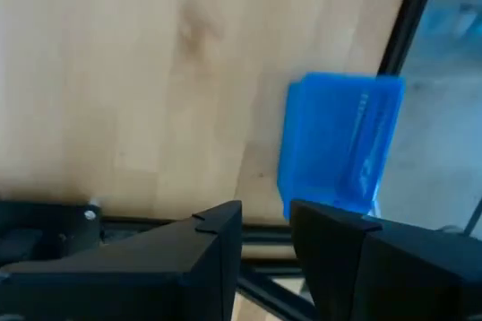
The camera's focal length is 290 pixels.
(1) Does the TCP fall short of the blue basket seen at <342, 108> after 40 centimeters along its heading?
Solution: no
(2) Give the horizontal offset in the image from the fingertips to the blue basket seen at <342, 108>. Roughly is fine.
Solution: right: 11 centimeters
